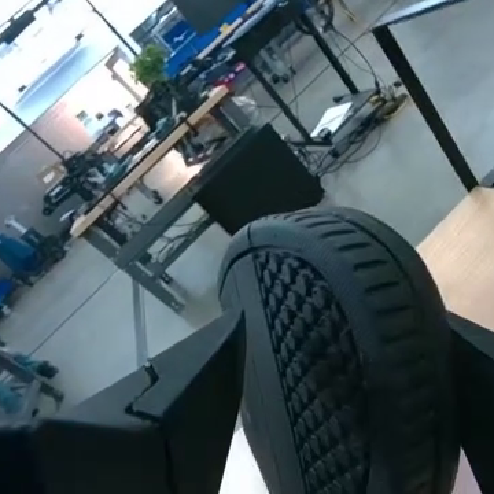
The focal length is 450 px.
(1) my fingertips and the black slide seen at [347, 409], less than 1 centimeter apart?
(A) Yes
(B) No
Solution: B
